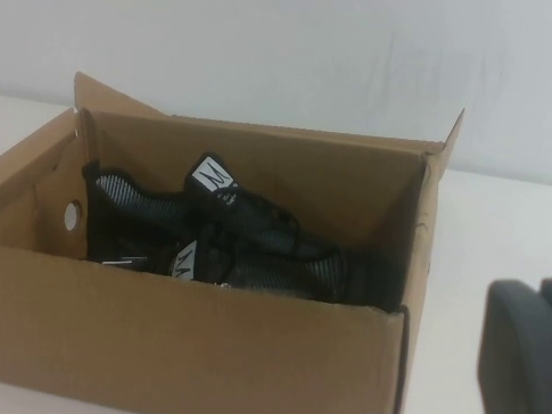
So is the surface at (40, 17) further from the camera than 50 inches, would you say? Return JSON. -> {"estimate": false}
Find the real distance, not the image one, between the surface at (255, 347) and the surface at (411, 96). Report lengths in inches. Roughly is fine. Return JSON. -> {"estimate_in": 18}
Could you estimate how far the surface at (411, 96) is from the camera (inches)? Roughly is fine. Return JSON. -> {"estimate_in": 31}
Can you measure the surface at (344, 254) to the surface at (40, 17) (inches)? Roughly is fine. Return JSON. -> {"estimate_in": 24}
I wonder if the surface at (354, 13) is further away from the camera than the surface at (344, 254). Return JSON. -> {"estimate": true}
I want the depth gap: how far behind the surface at (255, 347) is the surface at (324, 94) (inches)? Roughly is fine. Return JSON. -> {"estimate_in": 16}
